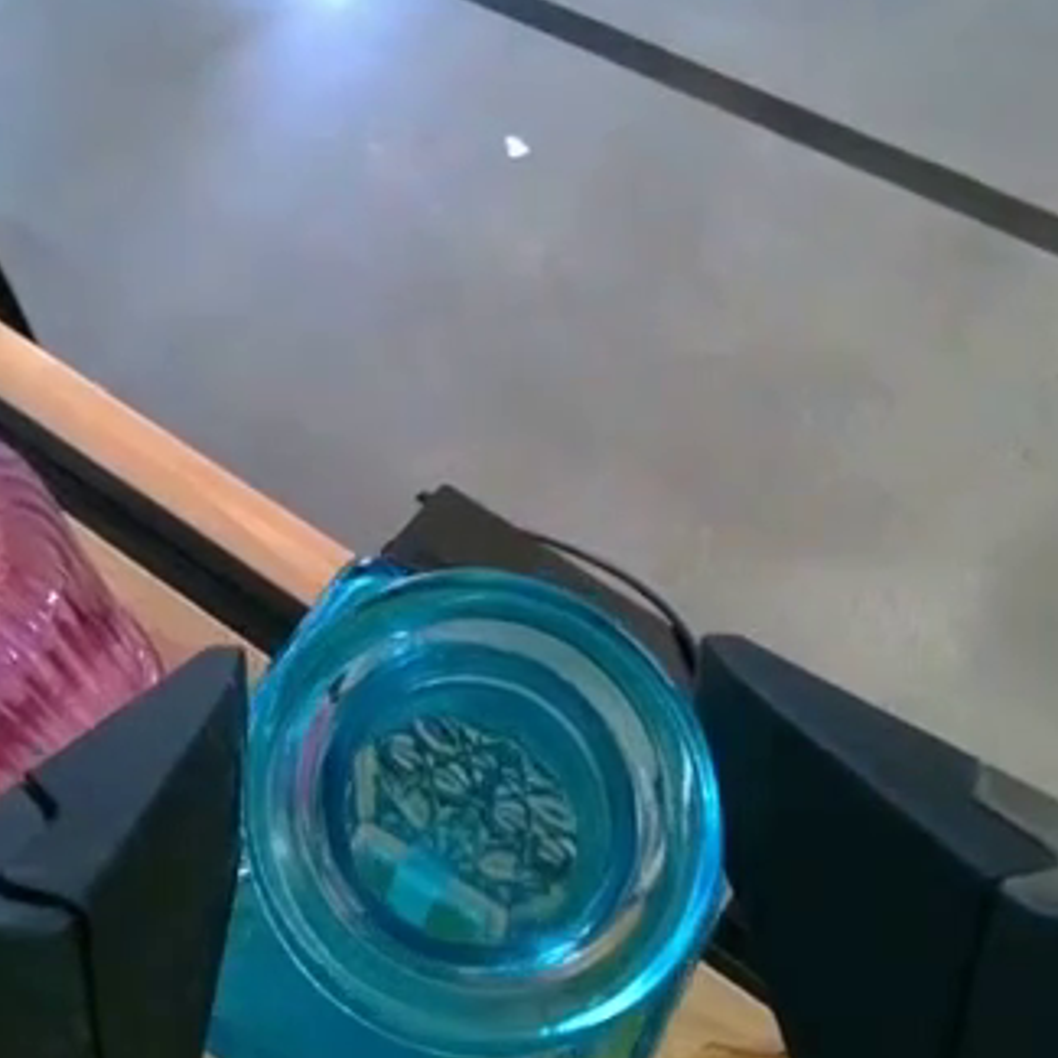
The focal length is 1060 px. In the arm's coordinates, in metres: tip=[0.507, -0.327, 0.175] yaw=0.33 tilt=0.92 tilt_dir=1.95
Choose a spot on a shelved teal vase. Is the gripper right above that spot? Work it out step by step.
Shelved teal vase: at (470, 802)
Where the gripper would land: (478, 688)
Offset right in the picture ≈ -0.001 m
Offset up in the picture ≈ -0.011 m
Picture right, in the arm's axes = (cos(yaw), sin(yaw)) = (cos(0.33), sin(0.33)) = (0.946, 0.324)
Picture up, in the arm's axes = (-sin(yaw), cos(yaw)) = (-0.324, 0.946)
Move = offset right × picture right + offset up × picture up = -0.001 × (0.946, 0.324) + (-0.011) × (-0.324, 0.946) = (0.003, -0.011) m
New position = tip + move = (0.507, -0.327) + (0.003, -0.011) = (0.510, -0.338) m
Distance to move = √(0.003² + (-0.011)²) = 0.011 m
Lined up (within 0.02 m)? 0.011 < 0.02, so yes
